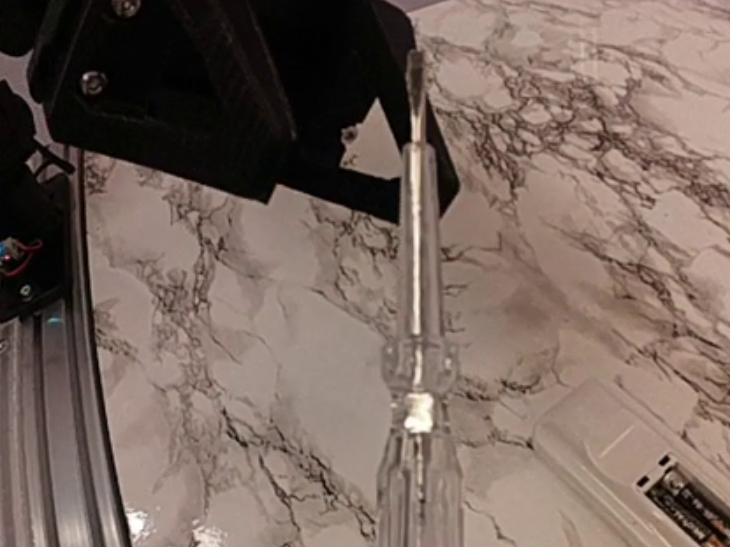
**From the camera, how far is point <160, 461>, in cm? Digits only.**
30.1

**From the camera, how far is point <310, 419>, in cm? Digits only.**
30.0

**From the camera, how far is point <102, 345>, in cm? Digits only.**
37.6

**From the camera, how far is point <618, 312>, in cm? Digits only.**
30.4

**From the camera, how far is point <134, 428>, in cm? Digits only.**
32.1

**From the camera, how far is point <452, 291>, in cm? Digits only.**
34.1

